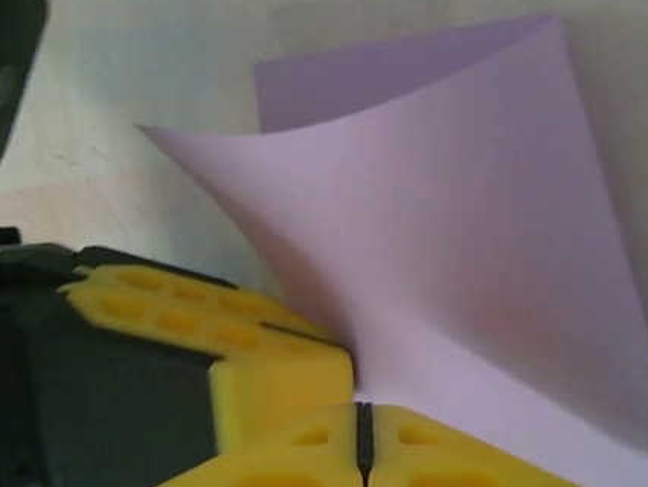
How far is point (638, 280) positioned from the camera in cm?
8.6

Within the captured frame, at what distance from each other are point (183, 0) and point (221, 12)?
18 millimetres

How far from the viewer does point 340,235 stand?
127 mm

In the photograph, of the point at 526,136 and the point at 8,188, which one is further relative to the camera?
the point at 8,188

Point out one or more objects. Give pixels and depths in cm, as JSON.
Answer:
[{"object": "paper", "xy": [471, 196], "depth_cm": 10.2}]

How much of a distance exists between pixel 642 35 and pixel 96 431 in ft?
0.380

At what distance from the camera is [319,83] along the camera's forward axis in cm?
12.7

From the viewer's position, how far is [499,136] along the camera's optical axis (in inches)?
3.74

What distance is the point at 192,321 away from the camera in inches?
5.22

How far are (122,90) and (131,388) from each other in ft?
0.385

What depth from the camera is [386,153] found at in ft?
0.366

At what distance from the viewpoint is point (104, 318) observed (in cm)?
12.2

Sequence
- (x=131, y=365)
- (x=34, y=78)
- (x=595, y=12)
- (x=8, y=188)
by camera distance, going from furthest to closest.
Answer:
1. (x=8, y=188)
2. (x=34, y=78)
3. (x=131, y=365)
4. (x=595, y=12)

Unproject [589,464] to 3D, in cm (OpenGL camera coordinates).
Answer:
(4.6, -3.8, -10.2)

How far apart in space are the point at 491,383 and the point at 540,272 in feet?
0.088

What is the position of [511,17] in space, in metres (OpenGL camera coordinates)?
(0.029, 0.035, -0.090)

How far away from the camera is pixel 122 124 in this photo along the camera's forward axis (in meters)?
0.207

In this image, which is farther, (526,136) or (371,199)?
(371,199)
